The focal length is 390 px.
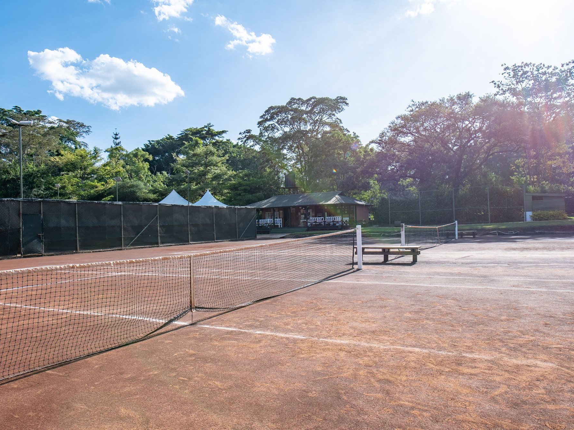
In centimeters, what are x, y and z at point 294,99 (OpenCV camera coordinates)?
(112, -1696, 5724)

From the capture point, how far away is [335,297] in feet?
23.3

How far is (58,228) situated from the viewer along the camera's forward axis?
18766mm

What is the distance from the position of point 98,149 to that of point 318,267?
56776mm

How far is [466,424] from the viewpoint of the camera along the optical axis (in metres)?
2.73

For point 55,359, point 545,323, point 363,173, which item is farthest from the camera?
point 363,173

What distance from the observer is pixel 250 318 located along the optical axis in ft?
19.2

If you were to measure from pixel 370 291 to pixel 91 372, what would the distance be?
16.5 feet

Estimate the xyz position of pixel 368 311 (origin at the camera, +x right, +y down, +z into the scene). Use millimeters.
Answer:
(1229, 1464, 5933)

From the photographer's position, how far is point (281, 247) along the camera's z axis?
20.7 metres

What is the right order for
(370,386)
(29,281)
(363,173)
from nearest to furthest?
(370,386) → (29,281) → (363,173)

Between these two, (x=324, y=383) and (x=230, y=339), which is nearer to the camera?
(x=324, y=383)

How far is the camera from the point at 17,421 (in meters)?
2.97

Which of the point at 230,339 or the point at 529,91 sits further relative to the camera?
the point at 529,91

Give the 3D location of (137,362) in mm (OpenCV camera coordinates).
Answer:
(-1559, 1544, 4101)

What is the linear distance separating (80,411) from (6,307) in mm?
5042

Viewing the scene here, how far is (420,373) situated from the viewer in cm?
362

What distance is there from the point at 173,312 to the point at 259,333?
1898mm

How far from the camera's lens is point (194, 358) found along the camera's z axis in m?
4.19

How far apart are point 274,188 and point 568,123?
30736mm

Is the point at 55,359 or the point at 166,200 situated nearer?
the point at 55,359

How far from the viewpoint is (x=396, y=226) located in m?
34.1

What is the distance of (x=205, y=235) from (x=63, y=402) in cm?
2315
